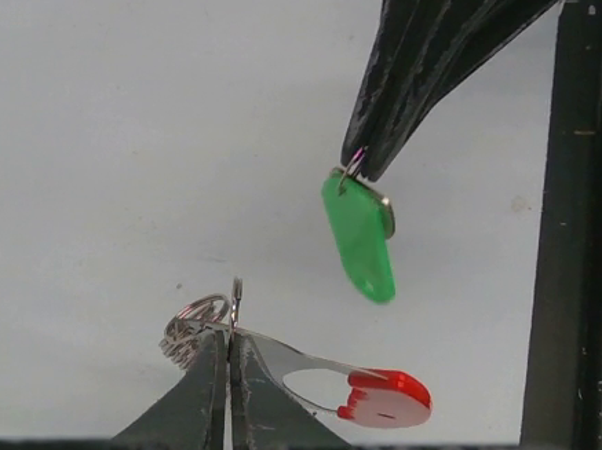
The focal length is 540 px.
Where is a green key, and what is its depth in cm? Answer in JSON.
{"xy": [360, 212], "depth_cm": 15.2}
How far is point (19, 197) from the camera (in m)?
0.474
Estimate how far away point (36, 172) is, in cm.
48.0
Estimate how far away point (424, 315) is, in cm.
37.2
